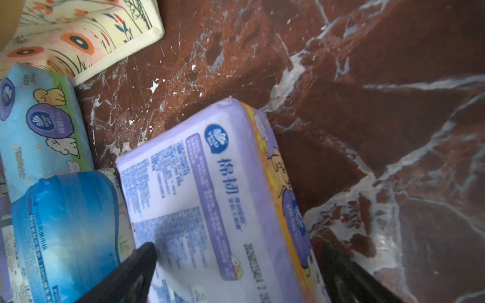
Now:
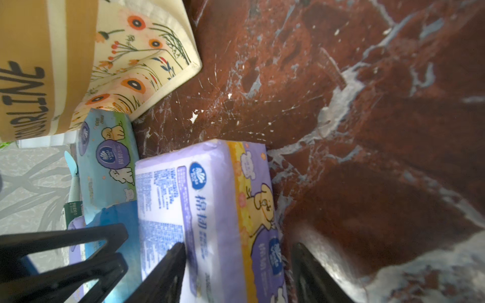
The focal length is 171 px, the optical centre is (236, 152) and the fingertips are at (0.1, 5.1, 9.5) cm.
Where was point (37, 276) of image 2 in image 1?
out of view
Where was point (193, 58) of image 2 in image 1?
[154, 23]
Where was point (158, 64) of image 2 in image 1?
[112, 22]
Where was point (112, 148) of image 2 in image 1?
[49, 114]
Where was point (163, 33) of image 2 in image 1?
out of view
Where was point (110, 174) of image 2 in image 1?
[47, 143]
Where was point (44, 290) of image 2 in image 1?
out of view
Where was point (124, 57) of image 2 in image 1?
[69, 5]
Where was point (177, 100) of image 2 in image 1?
[135, 67]
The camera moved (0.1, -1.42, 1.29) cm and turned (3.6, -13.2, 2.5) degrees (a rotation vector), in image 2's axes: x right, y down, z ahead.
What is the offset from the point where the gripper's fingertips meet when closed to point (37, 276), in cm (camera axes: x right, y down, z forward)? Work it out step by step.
Same point in image 1: out of view, so can't triangulate
Estimated depth ≈ 9.3 cm
Right of the camera ≈ -10.9 cm
Down from the camera ≈ 6.4 cm
Offset = (right, down, depth) - fingertips = (-10.9, 6.4, 9.3) - (0.1, 5.1, 9.5) = (-11.0, 1.3, -0.2) cm
Would closing now pinch that exact spot? no
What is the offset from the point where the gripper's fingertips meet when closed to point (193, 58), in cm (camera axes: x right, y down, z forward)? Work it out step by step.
Same point in image 1: (154, 23)
Lens distortion: small
Corrected for the turn = (154, 23) rotated by (-3.6, 13.2, -2.5) degrees = (196, 51)
Disparity in y = 51 - 58 = -7 px, too small to triangulate
Estimated depth ≈ 17.0 cm
Right of the camera ≈ -4.3 cm
Down from the camera ≈ -8.7 cm
Offset = (right, down, depth) - fingertips = (-4.3, -8.7, 17.0) - (0.1, 5.1, 9.5) = (-4.4, -13.8, 7.5) cm
Would closing now pinch that exact spot? no
